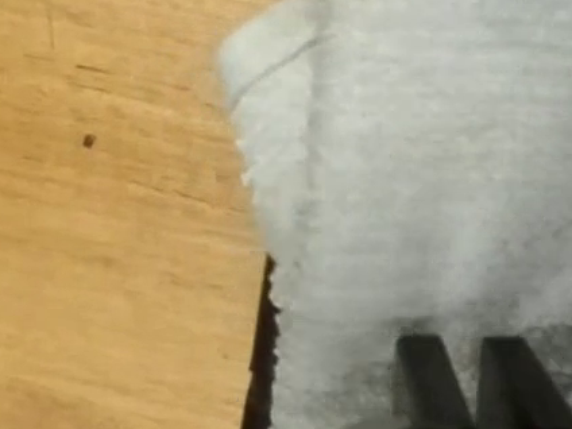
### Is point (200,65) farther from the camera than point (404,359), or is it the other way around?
point (200,65)

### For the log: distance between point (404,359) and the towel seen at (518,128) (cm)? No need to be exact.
~4 centimetres

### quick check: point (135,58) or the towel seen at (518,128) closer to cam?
the towel seen at (518,128)

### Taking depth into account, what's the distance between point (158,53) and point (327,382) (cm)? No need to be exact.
~19 centimetres

